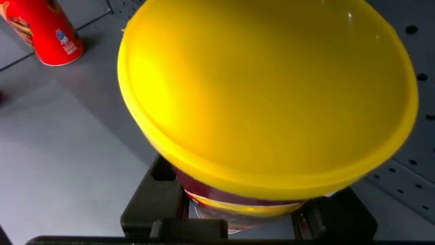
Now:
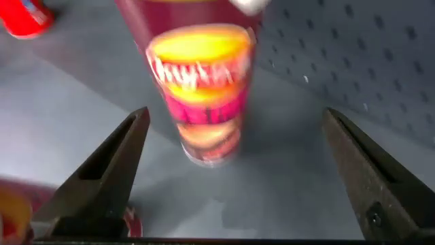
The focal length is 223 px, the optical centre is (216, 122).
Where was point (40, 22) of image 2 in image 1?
[70, 53]
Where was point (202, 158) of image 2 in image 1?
hidden
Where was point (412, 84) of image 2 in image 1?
out of view
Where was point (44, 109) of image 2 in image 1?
[57, 145]
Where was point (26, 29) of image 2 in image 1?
[57, 59]
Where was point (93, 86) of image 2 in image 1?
[111, 127]
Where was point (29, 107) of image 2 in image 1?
[42, 142]
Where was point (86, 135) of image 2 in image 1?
[94, 183]
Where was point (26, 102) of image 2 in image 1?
[40, 135]
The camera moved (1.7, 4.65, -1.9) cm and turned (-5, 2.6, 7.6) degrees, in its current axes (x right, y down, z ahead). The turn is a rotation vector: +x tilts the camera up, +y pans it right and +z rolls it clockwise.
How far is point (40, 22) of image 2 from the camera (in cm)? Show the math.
Match in image 1: (70, 53)
Lens distortion: small
With the camera's turn undone = (70, 53) rotated by (5, -2.6, -7.6) degrees = (41, 51)
Shift in y = 51 − 22 = 29 px
Pixels from centre = 51 − 122 = -71 px
Depth = (focal length × move down − pixels from centre × move ahead) ÷ shift = (223 × 4.65 − (-71) × (-1.9)) ÷ 29 = (1036.95 − 134.9) ÷ 29 = 902.05 ÷ 29 = 31.1 cm
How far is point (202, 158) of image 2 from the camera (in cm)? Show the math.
Match in image 1: hidden, so can't triangulate
Depth ≈ 22.2 cm
